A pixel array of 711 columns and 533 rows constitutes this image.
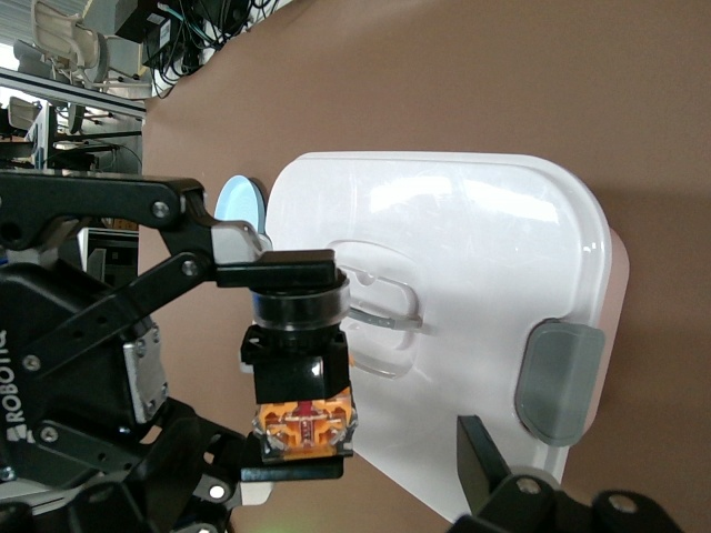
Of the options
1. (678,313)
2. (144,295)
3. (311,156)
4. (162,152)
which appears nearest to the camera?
(144,295)

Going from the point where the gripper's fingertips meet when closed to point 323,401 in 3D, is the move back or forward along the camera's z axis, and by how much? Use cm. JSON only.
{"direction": "back", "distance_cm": 2.5}

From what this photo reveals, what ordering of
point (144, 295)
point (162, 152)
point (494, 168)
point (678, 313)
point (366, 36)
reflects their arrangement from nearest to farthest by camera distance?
point (144, 295), point (494, 168), point (678, 313), point (366, 36), point (162, 152)

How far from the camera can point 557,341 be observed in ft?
0.744

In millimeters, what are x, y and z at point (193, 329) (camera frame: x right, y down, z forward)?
(-357, 133, 932)

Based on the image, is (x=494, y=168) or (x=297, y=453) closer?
(x=297, y=453)

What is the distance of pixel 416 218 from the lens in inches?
12.29

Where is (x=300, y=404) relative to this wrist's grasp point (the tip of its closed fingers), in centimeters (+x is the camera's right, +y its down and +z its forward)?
(-0.8, -1.6, -2.5)

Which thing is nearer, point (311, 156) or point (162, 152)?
point (311, 156)

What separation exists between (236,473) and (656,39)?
41.3cm

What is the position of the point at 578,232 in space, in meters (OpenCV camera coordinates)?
(0.117, -0.019, 0.226)

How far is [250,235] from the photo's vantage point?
130mm

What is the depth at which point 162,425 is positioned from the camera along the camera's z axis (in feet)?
0.495

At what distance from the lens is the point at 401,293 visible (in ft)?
1.056

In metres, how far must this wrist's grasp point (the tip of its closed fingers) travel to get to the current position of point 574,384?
0.139

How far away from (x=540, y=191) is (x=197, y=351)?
33.03 inches

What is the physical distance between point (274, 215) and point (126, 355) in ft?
1.087

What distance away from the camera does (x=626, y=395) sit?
13.36 inches

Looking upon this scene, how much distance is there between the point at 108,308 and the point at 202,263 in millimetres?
29

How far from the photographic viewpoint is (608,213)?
352mm

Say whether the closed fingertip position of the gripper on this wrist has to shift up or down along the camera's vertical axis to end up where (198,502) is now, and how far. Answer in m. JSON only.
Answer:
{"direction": "down", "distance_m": 0.022}

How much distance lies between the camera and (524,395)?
240mm

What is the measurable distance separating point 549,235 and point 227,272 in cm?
18.3

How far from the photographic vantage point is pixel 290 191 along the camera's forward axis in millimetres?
432

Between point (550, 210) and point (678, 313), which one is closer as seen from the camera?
point (550, 210)

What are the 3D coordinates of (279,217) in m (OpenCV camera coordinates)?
(-0.081, -0.053, 0.444)

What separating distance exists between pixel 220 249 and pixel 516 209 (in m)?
0.186
